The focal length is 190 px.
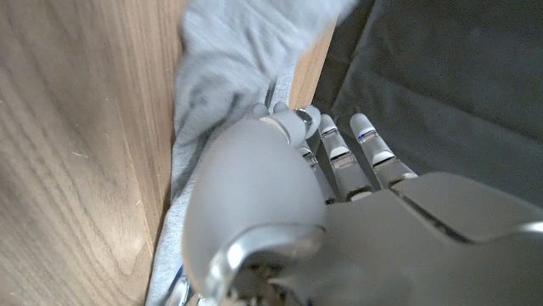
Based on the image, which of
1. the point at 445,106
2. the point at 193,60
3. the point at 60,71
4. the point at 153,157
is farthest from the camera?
the point at 445,106

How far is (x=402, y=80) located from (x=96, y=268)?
0.449 metres

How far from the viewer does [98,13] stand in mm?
105

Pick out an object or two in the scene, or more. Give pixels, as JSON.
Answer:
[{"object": "grey cloth", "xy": [230, 77]}]

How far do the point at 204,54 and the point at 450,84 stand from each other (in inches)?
13.28

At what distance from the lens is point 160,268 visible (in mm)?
225

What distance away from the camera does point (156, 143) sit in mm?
166

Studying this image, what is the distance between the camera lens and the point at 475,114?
266 mm

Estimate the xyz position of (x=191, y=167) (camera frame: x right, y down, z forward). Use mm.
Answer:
(-82, 5, 191)

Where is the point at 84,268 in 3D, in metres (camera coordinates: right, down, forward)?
(-0.164, 0.085, 0.164)

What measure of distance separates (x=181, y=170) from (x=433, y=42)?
0.374 meters

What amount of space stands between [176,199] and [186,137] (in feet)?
0.221

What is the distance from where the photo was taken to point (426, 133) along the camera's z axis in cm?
30.4

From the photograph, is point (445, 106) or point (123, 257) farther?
point (445, 106)

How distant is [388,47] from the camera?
30.4 cm

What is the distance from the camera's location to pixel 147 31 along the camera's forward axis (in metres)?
0.126

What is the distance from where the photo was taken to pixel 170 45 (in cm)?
14.1

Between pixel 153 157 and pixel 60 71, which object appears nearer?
pixel 60 71
